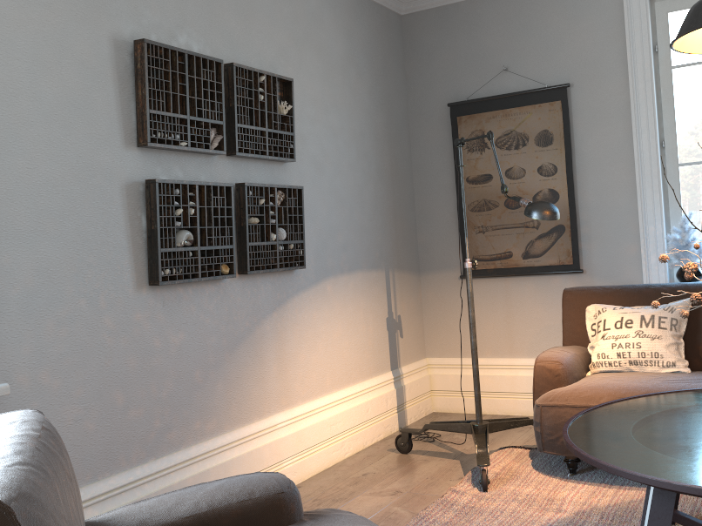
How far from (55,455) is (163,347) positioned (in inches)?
59.8

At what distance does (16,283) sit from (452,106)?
3134mm

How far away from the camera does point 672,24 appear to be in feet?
14.2

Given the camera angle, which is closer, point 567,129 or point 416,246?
point 567,129

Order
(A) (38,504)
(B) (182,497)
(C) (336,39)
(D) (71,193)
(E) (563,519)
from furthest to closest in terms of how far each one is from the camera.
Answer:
(C) (336,39) → (E) (563,519) → (D) (71,193) → (B) (182,497) → (A) (38,504)

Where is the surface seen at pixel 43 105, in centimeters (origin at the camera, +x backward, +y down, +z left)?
(-268, -54, 105)

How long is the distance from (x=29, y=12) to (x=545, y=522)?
2611 millimetres

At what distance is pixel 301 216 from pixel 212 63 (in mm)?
895

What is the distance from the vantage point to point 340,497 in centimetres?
350

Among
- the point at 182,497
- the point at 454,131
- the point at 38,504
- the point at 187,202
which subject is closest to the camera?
the point at 38,504

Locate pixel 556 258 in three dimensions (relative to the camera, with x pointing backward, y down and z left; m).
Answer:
(-4.65, -0.03, -1.24)

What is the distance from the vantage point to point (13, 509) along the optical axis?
3.77 ft

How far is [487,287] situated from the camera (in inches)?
194

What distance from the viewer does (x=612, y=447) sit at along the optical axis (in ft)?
7.29

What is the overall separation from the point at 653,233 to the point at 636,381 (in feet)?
4.25

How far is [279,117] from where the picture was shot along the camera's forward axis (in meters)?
3.75

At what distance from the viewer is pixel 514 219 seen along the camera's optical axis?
15.6ft

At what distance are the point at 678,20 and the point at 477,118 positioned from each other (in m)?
1.27

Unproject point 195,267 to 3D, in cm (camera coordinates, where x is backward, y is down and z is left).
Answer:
(-322, 2, 64)

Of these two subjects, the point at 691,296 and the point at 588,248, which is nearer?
the point at 691,296

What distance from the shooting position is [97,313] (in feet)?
9.29

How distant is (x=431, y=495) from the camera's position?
344cm

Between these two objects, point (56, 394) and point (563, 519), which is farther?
point (563, 519)
